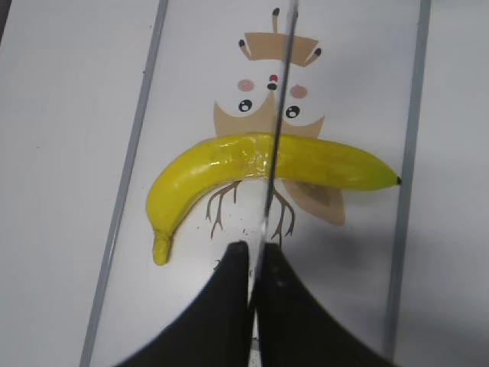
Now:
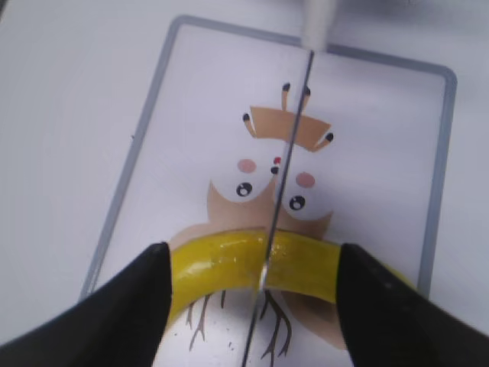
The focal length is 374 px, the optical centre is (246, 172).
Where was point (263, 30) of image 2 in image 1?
out of view
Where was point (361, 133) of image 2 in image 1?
[344, 45]
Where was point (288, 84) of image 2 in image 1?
[277, 9]
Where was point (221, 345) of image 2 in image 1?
[237, 232]
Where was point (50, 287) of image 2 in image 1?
[92, 200]
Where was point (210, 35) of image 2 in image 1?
out of view
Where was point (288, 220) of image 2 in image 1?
[286, 127]
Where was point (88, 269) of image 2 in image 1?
[121, 183]
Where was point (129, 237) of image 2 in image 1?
[152, 154]
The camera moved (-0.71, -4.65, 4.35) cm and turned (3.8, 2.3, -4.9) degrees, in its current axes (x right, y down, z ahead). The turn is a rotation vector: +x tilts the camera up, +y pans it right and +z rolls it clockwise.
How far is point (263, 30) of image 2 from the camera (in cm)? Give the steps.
Same point in image 1: out of view, so can't triangulate
Depth by eye ≈ 28.5 cm
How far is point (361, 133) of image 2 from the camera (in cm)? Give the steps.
Same point in image 1: (344, 45)
Lens distortion: small
Without the rotation = (344, 45) rotated by (-3.8, -2.3, 4.9) degrees = (336, 81)
Disparity in y = 81 − 133 = -52 px
Pixels from centre = 81 − 172 = -91 px
Depth = (focal length × move down − pixels from centre × move ahead) ÷ disparity = (374 × (-4.65) − (-91) × 4.35) ÷ (-52) = (-1739.1 − (-395.85)) ÷ (-52) = -1343.25 ÷ (-52) = 25.8 cm
